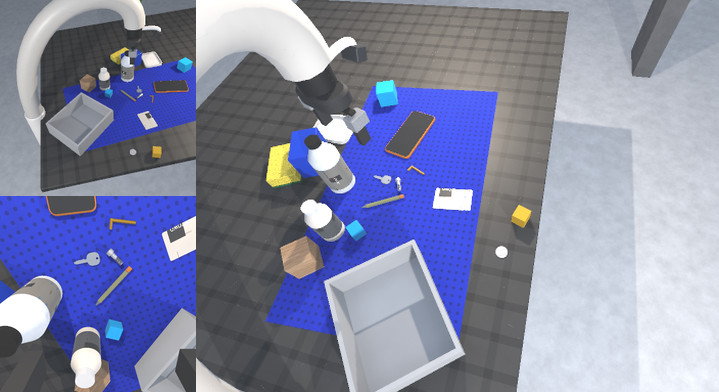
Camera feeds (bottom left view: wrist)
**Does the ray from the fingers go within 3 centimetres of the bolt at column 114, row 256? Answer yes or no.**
No

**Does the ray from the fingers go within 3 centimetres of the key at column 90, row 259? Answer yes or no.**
No

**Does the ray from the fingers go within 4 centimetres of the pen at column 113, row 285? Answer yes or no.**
Yes

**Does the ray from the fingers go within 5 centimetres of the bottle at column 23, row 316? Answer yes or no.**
No

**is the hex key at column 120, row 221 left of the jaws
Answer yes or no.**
No

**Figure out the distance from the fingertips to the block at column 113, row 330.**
21 centimetres

